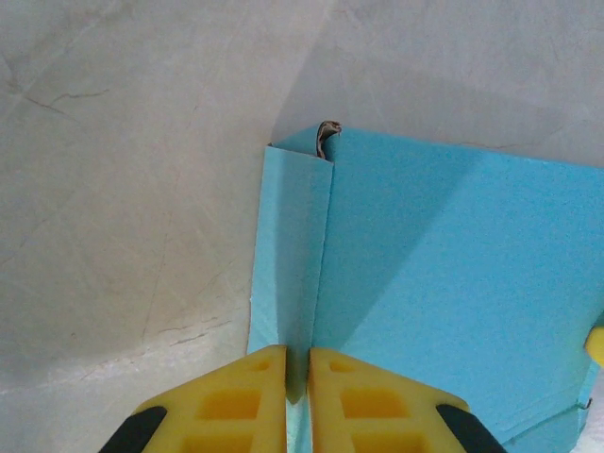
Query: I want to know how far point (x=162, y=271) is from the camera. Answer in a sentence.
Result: The camera is separated from point (x=162, y=271) by 0.095 m.
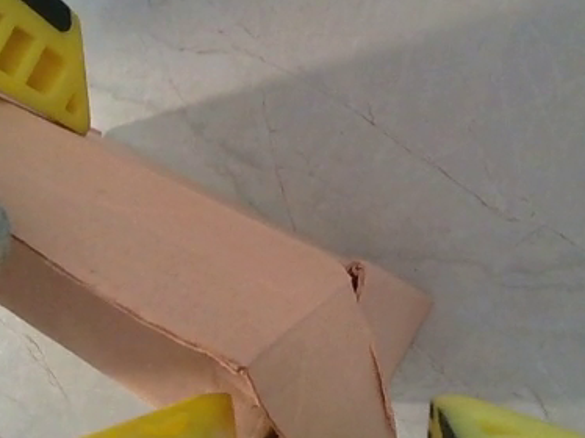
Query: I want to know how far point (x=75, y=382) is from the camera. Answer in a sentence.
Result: The camera is separated from point (x=75, y=382) by 0.248 m.
